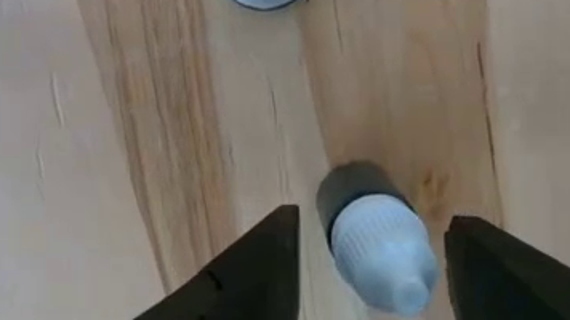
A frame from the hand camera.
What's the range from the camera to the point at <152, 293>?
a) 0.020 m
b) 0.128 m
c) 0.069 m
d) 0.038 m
b) 0.128 m
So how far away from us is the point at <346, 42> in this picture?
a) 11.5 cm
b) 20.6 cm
a) 11.5 cm
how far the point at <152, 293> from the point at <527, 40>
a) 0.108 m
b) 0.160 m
a) 0.108 m
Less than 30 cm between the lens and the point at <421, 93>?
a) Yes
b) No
a) Yes
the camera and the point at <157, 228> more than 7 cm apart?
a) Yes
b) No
a) Yes
